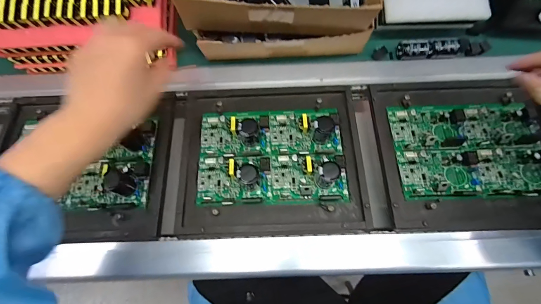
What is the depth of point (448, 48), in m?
0.435
